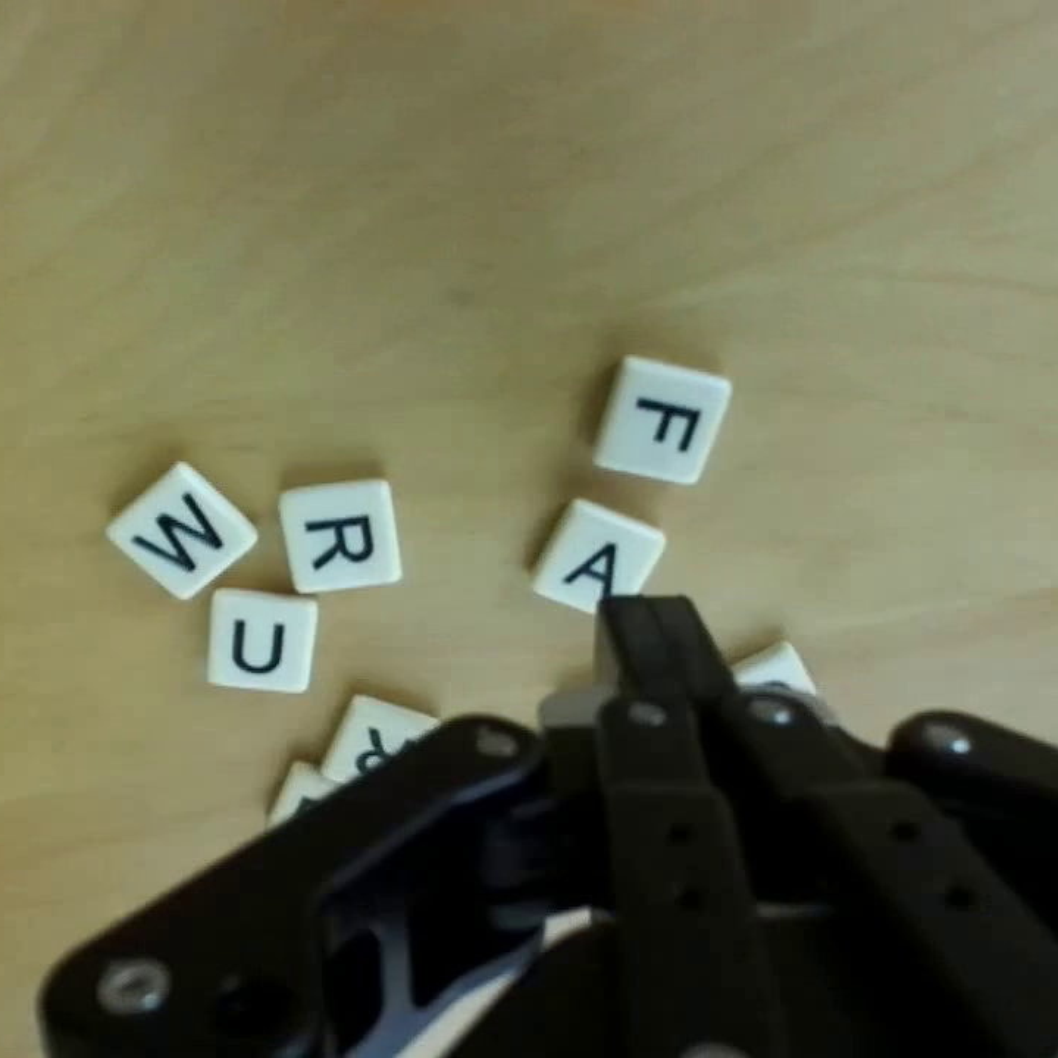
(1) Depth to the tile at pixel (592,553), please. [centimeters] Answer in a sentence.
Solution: From the viewpoint of this photo, the tile at pixel (592,553) is 18.9 cm away.
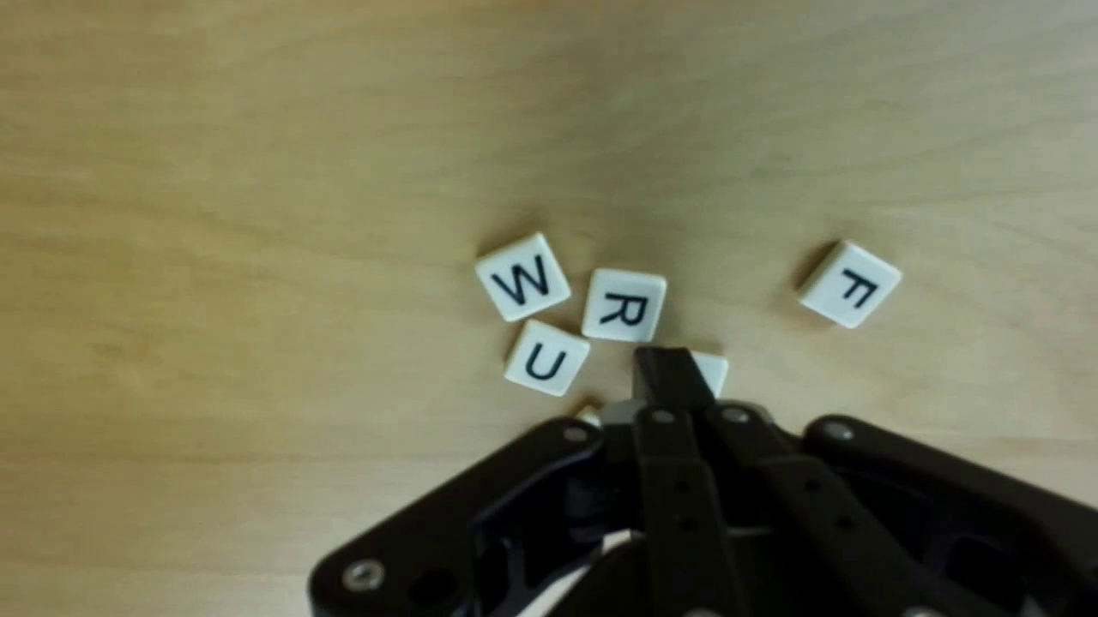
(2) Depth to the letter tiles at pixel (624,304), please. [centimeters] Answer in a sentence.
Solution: From the viewpoint of this photo, the letter tiles at pixel (624,304) is 15.9 cm away.
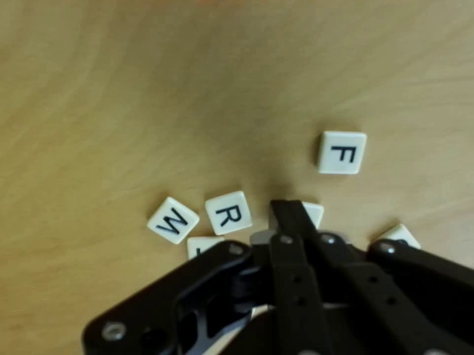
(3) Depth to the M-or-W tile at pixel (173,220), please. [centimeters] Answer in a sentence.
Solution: From the viewpoint of this photo, the M-or-W tile at pixel (173,220) is 16.7 cm away.
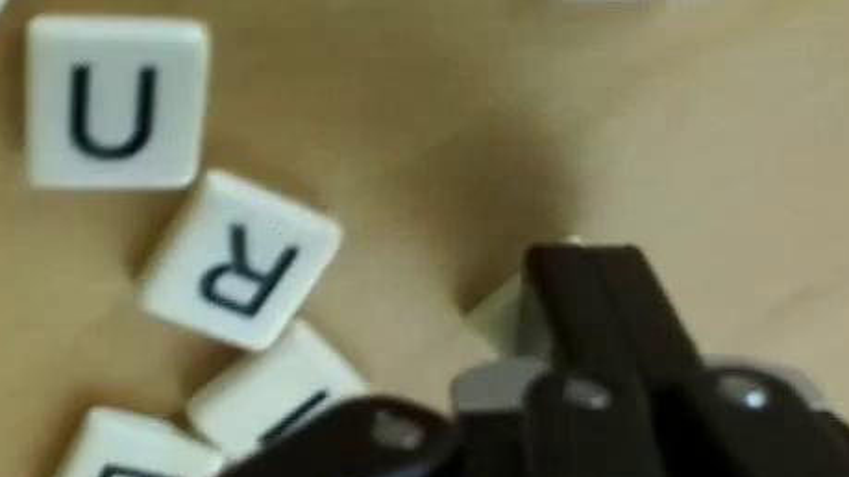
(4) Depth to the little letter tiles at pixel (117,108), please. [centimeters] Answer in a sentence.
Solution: From the viewpoint of this photo, the little letter tiles at pixel (117,108) is 14.1 cm away.
